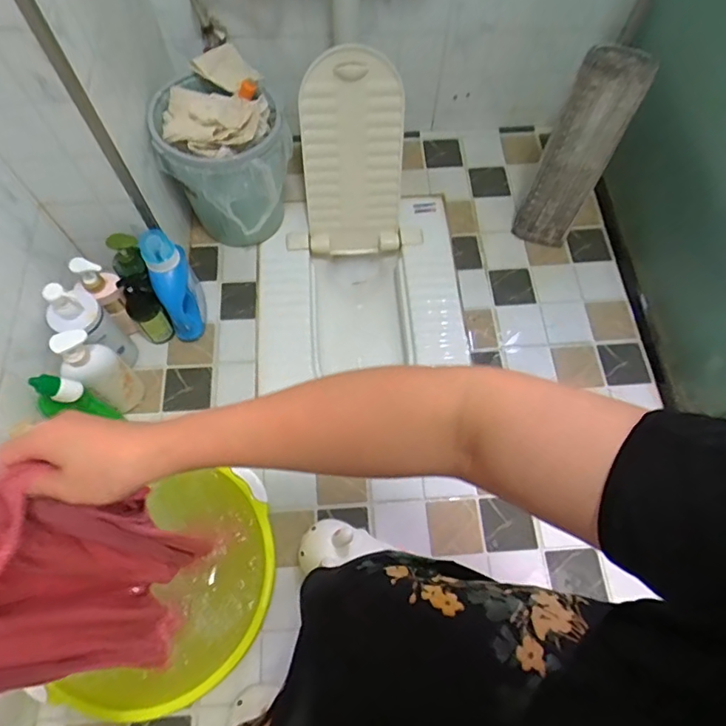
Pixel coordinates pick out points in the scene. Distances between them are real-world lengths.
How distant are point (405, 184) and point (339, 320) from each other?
0.463m

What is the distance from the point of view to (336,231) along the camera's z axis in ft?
3.940

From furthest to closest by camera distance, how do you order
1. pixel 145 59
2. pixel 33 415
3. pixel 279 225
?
1. pixel 279 225
2. pixel 145 59
3. pixel 33 415

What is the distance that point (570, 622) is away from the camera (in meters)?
0.462

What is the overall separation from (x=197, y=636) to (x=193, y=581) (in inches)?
2.89

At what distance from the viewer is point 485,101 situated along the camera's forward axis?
133.0 cm

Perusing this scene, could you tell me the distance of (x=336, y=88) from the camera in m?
1.000

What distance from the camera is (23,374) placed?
0.808 metres

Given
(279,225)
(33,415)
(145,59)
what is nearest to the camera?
(33,415)

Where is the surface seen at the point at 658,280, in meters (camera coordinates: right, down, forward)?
(0.589, -0.164, 1.004)

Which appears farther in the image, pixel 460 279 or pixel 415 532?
pixel 460 279

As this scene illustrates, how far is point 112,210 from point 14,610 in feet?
2.265

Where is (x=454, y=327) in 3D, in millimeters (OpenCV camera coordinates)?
(202, -79, 1113)

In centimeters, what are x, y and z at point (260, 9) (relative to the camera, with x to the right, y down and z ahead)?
(-21.3, -73.4, 104.5)

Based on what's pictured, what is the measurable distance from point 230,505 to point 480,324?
0.630 metres

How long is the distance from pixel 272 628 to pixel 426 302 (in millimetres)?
733

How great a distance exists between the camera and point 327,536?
0.858m

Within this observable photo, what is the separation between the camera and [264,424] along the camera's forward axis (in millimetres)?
328

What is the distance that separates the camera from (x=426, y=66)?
1224 mm

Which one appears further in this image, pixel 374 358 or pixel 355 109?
pixel 374 358

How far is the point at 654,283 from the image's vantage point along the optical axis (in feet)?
3.359

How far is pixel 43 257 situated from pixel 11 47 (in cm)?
33.7
